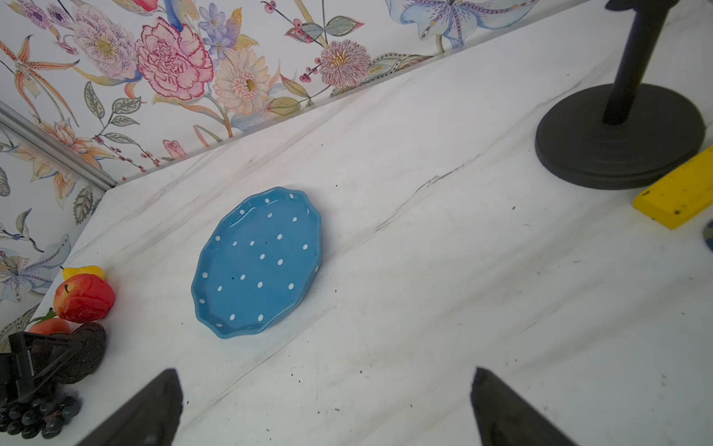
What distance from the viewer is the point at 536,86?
37.1 centimetres

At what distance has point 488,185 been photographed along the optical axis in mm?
326

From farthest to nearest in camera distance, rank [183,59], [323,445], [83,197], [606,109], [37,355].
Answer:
[83,197], [183,59], [37,355], [606,109], [323,445]

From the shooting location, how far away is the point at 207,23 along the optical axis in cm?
45.2

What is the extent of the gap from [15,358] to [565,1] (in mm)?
816

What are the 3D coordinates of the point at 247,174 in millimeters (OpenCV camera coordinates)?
(-193, -80, 502)

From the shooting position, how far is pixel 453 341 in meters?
0.262

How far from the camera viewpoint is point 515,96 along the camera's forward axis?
37.5 centimetres

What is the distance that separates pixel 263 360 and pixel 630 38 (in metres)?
0.408

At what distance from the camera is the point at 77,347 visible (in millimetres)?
366

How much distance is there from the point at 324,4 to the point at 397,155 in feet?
0.812

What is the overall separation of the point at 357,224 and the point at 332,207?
0.158 ft

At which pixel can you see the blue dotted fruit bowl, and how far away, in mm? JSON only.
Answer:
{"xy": [257, 264], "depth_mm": 372}

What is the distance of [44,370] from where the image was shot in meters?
0.312

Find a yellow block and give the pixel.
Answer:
(695, 181)

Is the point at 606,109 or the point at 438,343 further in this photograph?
the point at 606,109

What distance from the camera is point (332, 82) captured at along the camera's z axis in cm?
53.3

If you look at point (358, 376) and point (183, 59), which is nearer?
point (358, 376)

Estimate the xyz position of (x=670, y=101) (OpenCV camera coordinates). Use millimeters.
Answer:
(268, -98, 285)
